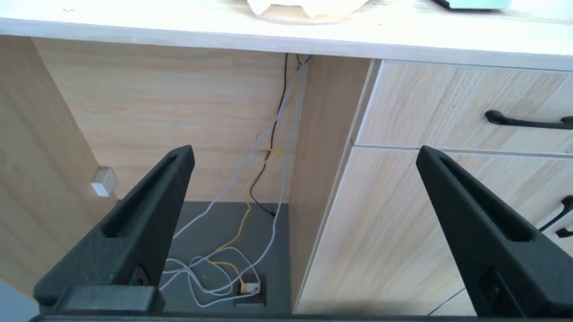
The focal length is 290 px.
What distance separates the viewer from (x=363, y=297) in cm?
85.7

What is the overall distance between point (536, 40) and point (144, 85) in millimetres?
914

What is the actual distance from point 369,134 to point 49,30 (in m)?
0.37

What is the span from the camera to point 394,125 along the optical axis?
398mm

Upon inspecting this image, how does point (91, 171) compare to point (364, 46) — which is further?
point (91, 171)

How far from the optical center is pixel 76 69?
0.87 meters

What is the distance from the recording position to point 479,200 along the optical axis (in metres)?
0.10

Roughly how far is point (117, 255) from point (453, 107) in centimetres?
40.4

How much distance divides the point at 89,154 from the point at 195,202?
43.7cm

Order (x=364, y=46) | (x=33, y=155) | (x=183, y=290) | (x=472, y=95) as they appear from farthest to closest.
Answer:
(x=183, y=290) → (x=33, y=155) → (x=472, y=95) → (x=364, y=46)

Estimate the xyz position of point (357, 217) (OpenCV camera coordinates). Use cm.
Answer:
(12.9, 9.5, 55.7)

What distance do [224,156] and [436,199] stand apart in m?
1.05

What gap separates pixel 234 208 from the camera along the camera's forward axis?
1.30m

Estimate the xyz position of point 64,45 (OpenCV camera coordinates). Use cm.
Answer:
(-60.7, -32.9, 82.1)

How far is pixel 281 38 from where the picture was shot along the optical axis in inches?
12.20

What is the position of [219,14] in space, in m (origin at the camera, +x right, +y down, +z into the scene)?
(-0.077, -0.173, 0.344)

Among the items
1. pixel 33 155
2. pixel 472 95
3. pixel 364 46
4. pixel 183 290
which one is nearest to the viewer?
pixel 364 46

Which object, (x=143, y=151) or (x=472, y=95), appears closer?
(x=472, y=95)

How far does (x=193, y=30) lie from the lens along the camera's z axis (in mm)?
304

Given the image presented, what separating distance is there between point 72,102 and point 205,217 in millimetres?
620

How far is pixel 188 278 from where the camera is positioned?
1.11m

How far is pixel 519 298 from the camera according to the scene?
0.245ft

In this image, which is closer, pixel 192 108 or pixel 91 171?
pixel 192 108
